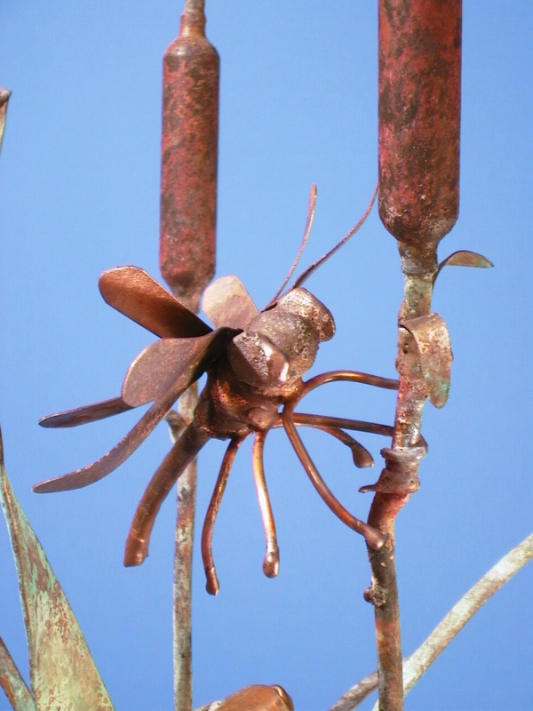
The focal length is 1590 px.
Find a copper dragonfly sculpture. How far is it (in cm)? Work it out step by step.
Pixel: (229, 392)
Endpoints: (37, 491), (375, 196)
Size in pixels = √((375 − 37)² + (491 − 196)²) = 449 px
Actual size ≈ 14.5 cm
Distance = focal length × actual size ÷ size in pixels = 1590 × 14.5 ÷ 449 = 51.3 cm
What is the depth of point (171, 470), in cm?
53.2
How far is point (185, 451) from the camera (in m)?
0.534
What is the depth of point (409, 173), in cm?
47.3
